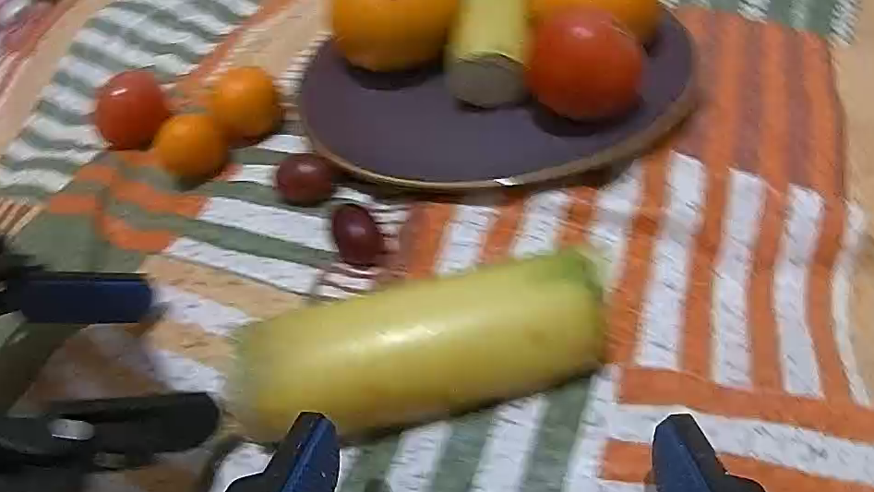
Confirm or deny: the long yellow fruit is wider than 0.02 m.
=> Yes
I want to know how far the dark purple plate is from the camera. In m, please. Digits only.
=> 0.243
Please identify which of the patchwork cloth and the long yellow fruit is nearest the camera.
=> long yellow fruit
